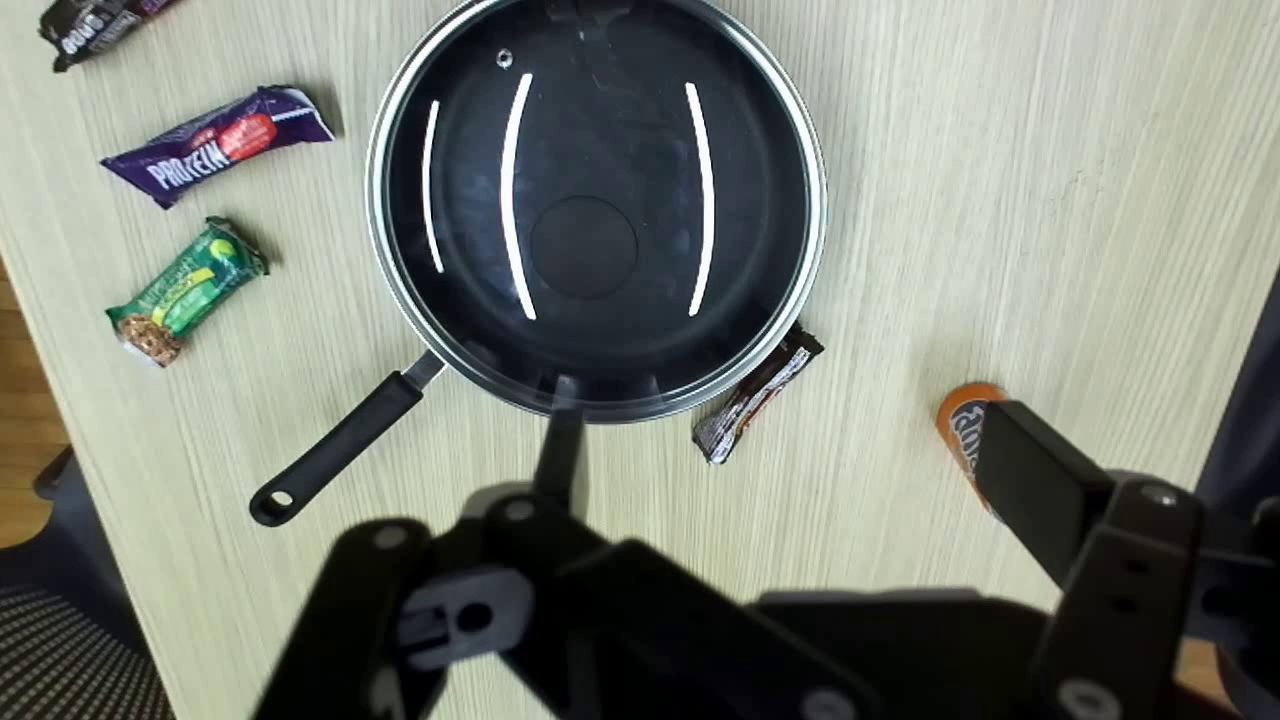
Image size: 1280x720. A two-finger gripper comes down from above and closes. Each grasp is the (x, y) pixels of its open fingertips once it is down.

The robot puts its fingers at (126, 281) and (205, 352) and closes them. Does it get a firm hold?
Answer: Yes

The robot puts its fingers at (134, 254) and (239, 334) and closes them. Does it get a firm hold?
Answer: Yes

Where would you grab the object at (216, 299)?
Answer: [[157, 260], [225, 322]]

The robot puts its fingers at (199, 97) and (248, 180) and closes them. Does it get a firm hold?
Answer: Yes

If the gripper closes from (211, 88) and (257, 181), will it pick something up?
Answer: Yes

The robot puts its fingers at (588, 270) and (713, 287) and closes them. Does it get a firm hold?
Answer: No

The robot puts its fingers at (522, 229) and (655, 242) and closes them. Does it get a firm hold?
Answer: Yes

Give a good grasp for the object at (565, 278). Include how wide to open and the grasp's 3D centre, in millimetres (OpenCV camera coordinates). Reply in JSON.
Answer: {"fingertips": [[524, 205], [652, 263]], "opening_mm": 79, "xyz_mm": [-33, -67, 417]}

